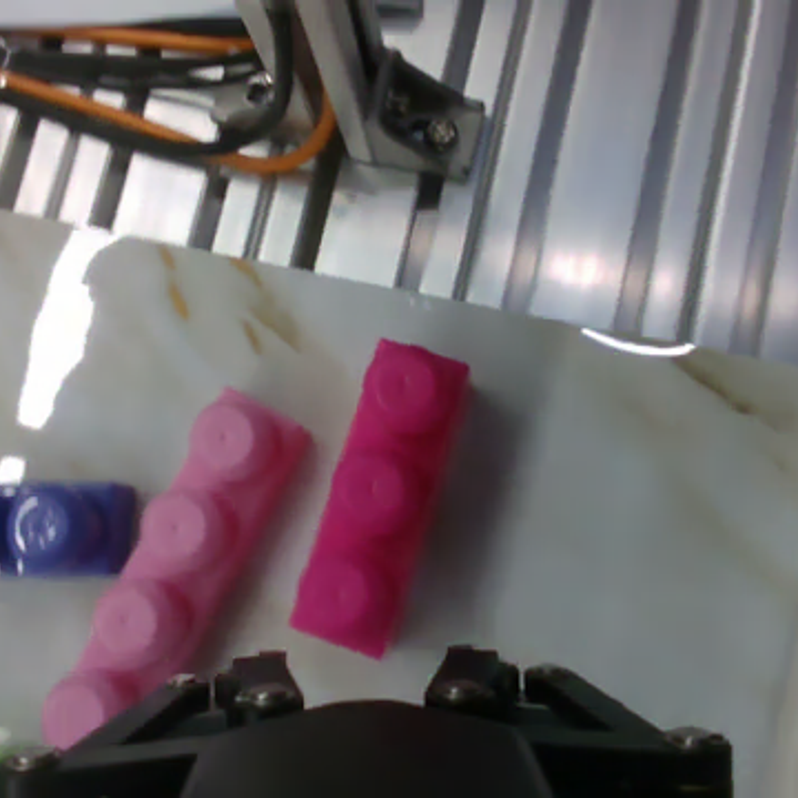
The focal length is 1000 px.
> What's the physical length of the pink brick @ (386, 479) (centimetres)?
Somewhere around 8.8 centimetres.
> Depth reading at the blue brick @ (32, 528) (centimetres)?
Depth: 32.1 centimetres.
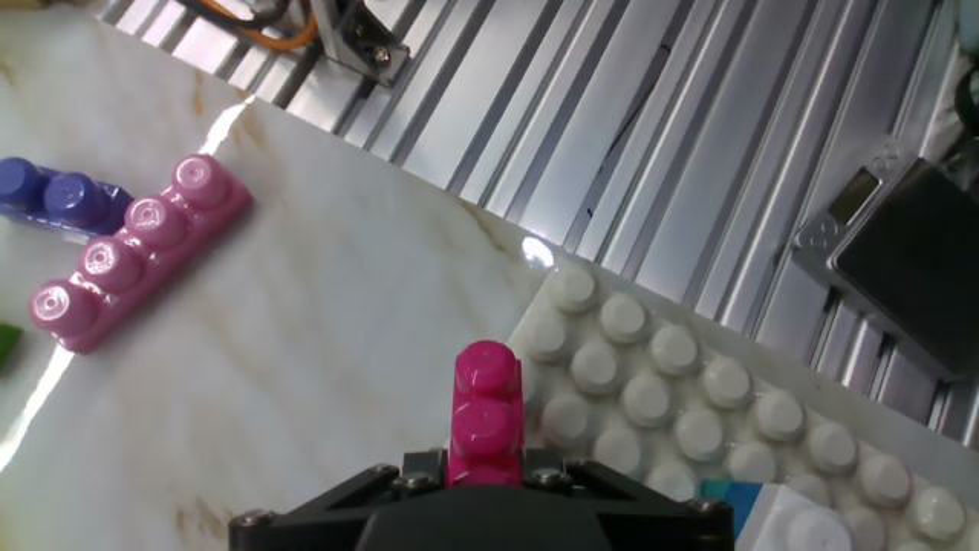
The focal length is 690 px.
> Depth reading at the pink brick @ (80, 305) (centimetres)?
Depth: 35.3 centimetres.
